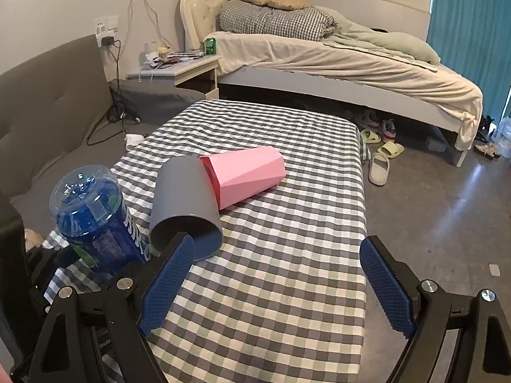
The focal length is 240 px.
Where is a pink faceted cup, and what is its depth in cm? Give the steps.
Position in the image: (247, 174)
Endpoints: (238, 150), (255, 194)
Span in pixels = sqrt((255 - 238)^2 + (194 - 150)^2) = 47 px
Real span: about 5.6 cm
Distance from the camera = focal length * real span / span in pixels = 240 * 5.6 / 47 = 28.6 cm
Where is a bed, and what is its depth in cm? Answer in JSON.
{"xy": [354, 69], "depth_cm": 126.3}
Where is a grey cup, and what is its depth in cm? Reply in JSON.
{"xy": [183, 205], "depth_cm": 18.7}
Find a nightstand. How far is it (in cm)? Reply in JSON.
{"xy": [179, 69], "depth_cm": 104.1}
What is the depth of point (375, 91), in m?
1.27
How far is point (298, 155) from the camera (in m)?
0.38
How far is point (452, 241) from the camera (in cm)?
83.6
